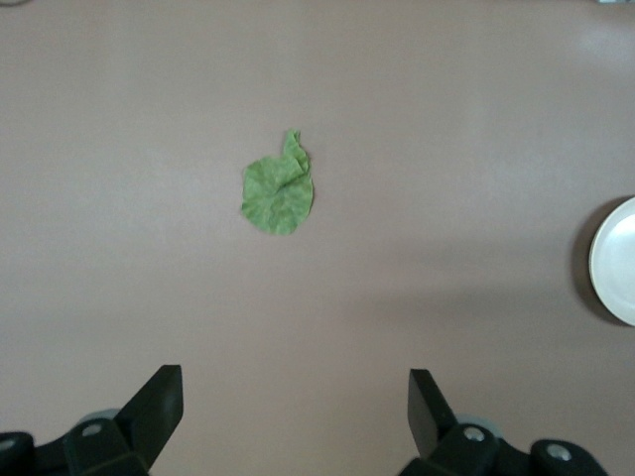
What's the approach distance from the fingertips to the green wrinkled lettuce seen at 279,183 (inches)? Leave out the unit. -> 15.7
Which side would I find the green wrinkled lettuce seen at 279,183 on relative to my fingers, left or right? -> left
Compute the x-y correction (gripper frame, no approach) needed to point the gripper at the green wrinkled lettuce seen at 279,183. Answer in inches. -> left 2.0, then up 4.4
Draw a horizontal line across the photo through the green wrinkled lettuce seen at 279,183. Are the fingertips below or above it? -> below
